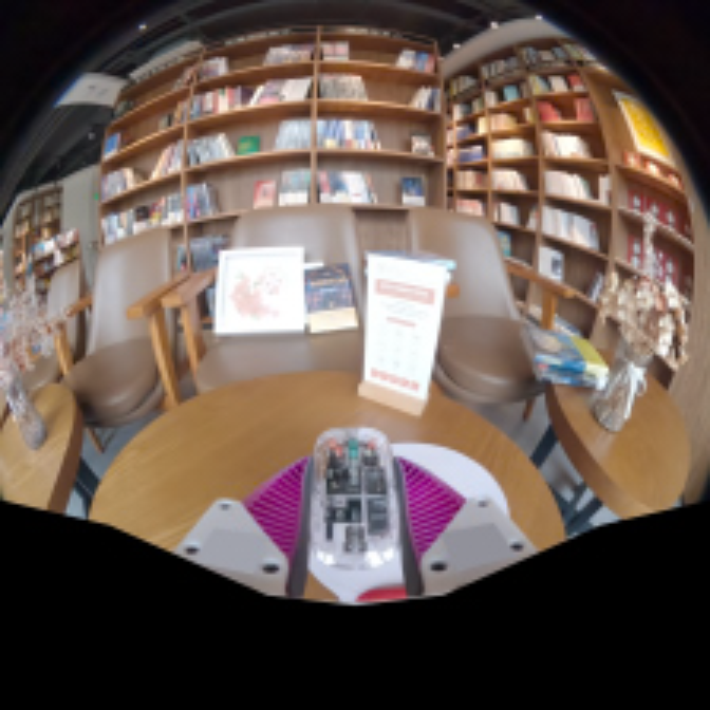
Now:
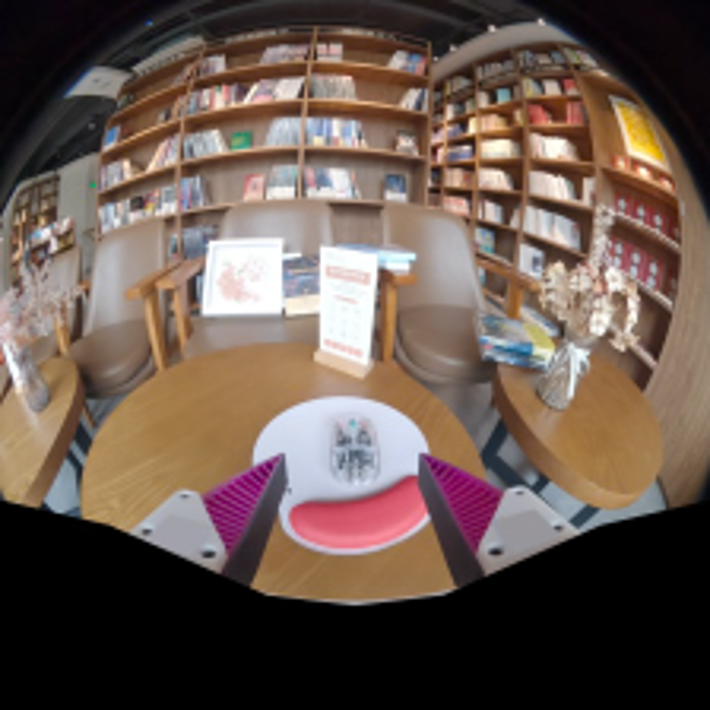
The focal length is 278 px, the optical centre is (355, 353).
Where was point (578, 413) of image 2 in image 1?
[629, 433]
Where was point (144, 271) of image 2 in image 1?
[149, 285]
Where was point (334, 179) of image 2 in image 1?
[349, 183]
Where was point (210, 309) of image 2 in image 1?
[224, 326]
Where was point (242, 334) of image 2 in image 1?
[262, 355]
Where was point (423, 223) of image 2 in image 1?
[450, 228]
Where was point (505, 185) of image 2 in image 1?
[520, 185]
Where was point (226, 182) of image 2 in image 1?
[235, 189]
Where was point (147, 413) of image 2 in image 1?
[156, 467]
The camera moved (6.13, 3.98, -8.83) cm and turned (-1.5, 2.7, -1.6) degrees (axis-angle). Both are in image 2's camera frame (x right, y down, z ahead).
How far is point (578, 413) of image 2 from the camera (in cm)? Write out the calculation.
Match in image 1: (629, 433)
Lens distortion: too large to triangulate
Depth ≈ 42.6 cm
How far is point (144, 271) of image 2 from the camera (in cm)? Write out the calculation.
Match in image 1: (149, 285)
Lens distortion: too large to triangulate
Depth ≈ 85.4 cm
